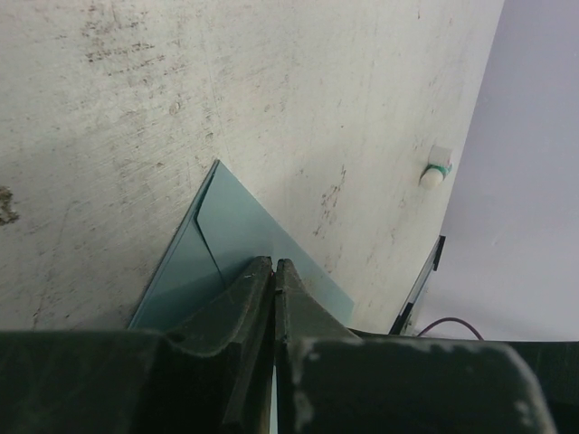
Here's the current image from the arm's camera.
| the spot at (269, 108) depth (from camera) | 0.125 meters |
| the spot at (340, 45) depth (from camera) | 0.155 meters |
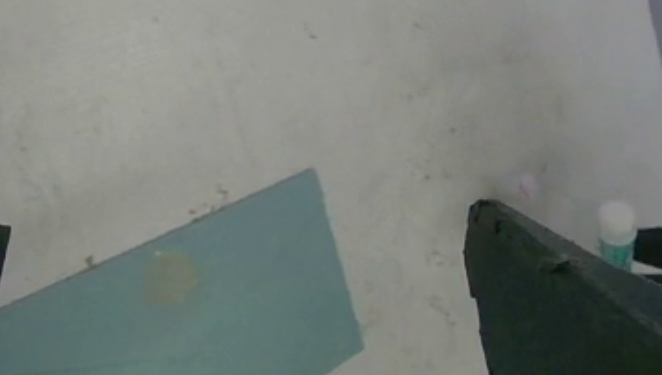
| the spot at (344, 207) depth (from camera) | 0.468 meters |
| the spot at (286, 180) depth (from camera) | 0.437 meters |
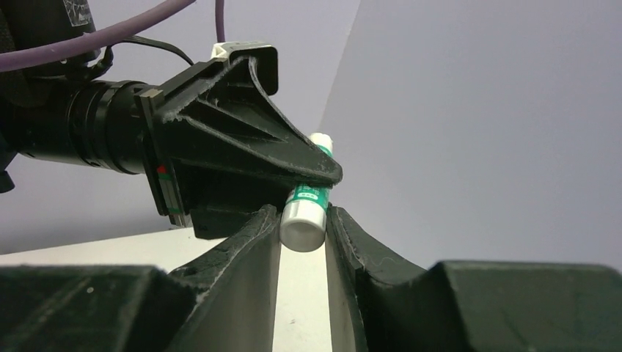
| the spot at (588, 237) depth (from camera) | 0.437 meters |
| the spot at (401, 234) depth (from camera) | 0.668 meters |
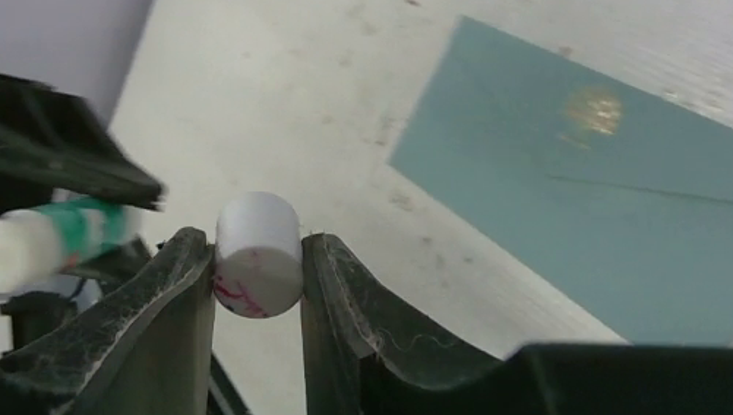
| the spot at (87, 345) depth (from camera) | 0.076 meters |
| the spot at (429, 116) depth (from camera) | 0.431 meters |
